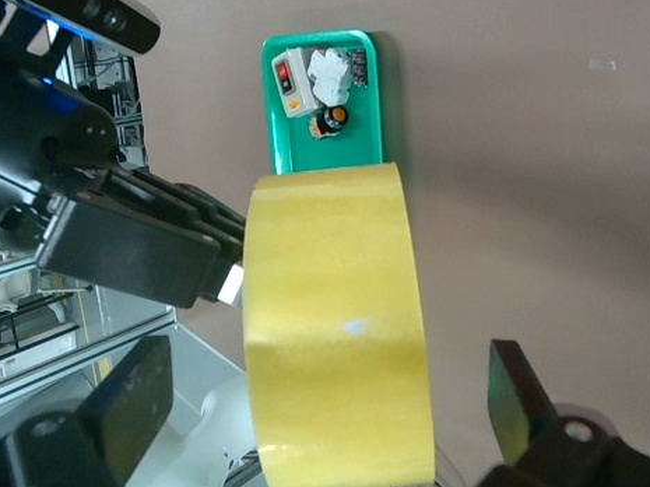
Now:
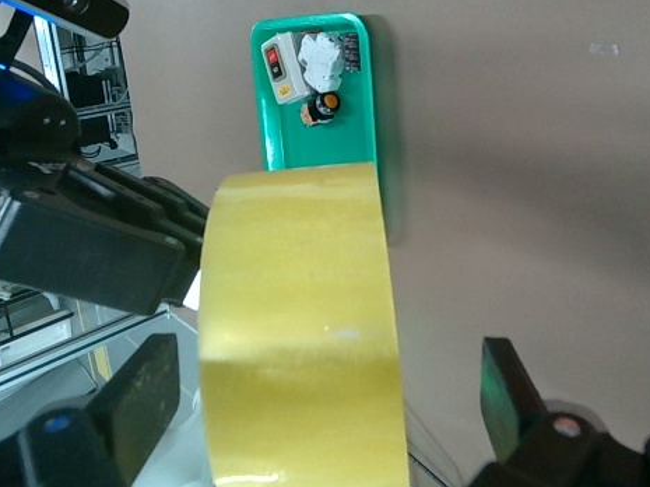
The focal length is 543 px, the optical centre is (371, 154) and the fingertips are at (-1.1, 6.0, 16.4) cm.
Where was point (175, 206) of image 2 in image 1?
[207, 209]
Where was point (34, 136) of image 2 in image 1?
[77, 144]
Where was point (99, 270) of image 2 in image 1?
[145, 265]
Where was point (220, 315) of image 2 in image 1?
[262, 300]
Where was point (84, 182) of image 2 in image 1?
[125, 186]
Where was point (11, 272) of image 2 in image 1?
[68, 265]
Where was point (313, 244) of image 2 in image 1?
[344, 235]
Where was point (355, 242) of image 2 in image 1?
[382, 233]
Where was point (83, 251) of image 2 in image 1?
[130, 247]
